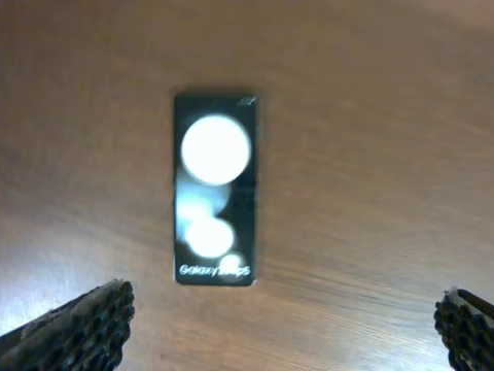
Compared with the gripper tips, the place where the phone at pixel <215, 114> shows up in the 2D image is higher.
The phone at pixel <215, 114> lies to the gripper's left.
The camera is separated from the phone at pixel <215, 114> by 28.7 centimeters.
